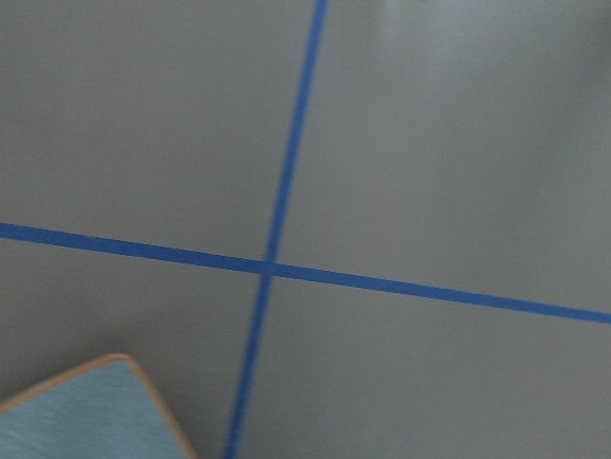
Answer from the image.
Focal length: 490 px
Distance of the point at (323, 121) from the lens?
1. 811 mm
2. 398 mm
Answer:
2
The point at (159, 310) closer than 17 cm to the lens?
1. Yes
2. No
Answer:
2
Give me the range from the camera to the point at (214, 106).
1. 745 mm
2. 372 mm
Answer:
2
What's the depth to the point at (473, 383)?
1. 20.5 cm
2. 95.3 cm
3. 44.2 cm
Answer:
3
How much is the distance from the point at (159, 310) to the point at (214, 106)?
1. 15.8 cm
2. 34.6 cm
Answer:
1
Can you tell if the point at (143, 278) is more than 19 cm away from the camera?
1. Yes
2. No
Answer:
1
